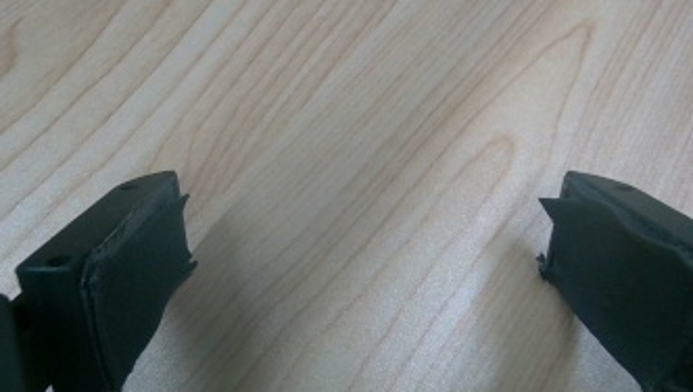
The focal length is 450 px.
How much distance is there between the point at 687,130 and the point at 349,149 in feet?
0.302

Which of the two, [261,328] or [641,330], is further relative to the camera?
[261,328]

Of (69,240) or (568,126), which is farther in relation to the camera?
(568,126)

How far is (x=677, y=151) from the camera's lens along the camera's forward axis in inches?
4.80

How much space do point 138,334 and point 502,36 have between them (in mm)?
123

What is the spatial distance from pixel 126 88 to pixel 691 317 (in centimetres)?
13.2

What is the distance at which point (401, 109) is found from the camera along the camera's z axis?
0.124 m

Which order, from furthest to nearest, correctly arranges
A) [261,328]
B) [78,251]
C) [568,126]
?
1. [568,126]
2. [261,328]
3. [78,251]

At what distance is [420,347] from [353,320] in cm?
1.6

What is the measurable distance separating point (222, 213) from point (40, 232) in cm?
4.3

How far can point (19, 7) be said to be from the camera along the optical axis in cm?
13.3

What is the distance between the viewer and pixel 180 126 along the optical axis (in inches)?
4.68

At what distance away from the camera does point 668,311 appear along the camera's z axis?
68 mm

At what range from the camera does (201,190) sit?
112 mm

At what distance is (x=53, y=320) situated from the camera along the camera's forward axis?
0.062m

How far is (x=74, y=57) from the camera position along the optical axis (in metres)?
0.126

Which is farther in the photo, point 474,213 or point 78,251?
point 474,213

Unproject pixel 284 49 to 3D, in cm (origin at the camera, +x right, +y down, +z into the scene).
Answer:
(-1.8, -4.2, 13.0)

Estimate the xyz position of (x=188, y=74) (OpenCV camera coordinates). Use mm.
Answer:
(-44, -34, 126)

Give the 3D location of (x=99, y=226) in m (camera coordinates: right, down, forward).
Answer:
(-0.040, 0.005, 0.071)

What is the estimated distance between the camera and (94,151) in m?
0.115

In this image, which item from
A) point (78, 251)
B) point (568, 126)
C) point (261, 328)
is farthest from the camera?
point (568, 126)

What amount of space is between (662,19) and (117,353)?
0.553 ft
